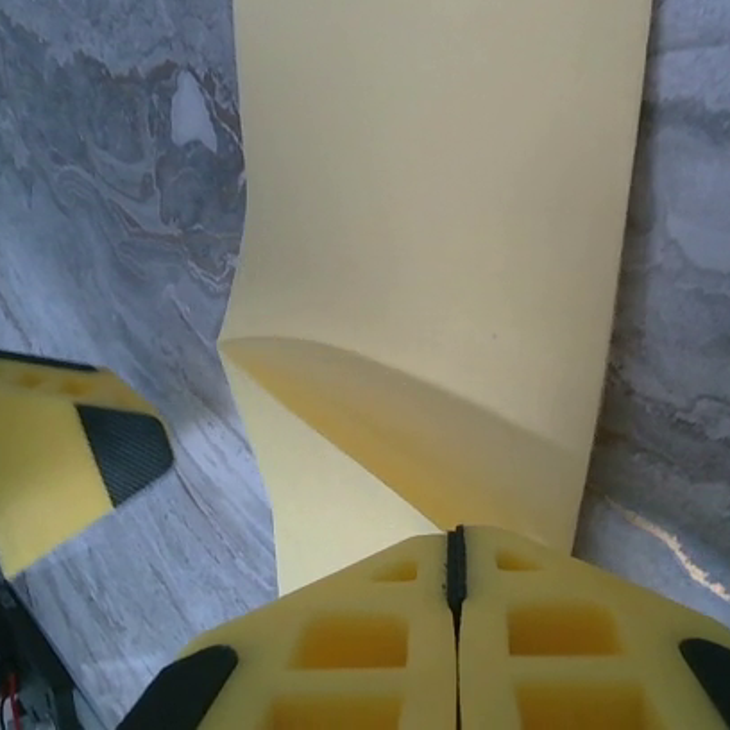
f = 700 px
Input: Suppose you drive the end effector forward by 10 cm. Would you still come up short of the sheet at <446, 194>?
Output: no
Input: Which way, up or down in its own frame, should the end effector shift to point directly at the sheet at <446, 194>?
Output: up
